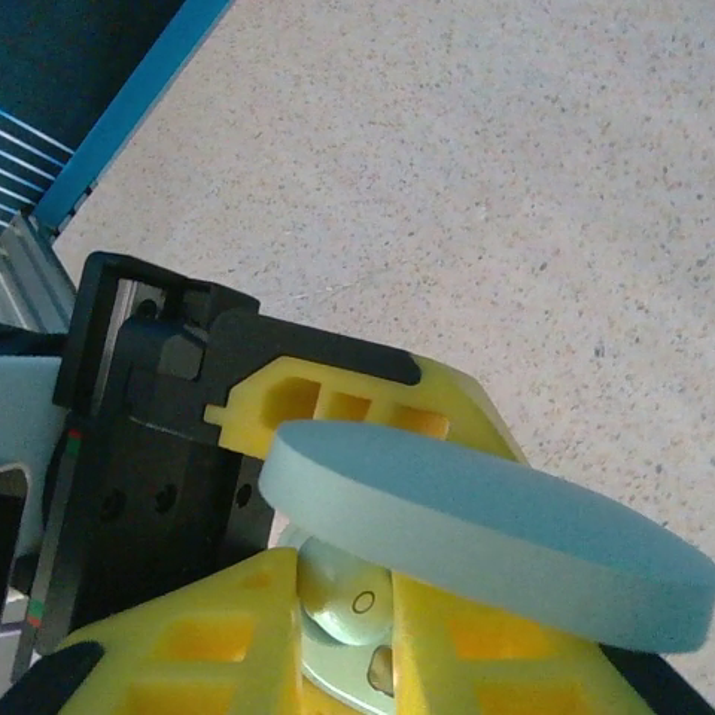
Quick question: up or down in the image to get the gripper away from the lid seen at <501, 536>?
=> Down
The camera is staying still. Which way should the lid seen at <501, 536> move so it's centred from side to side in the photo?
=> Left
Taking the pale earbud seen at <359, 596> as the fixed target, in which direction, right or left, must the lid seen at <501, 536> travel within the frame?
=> Left
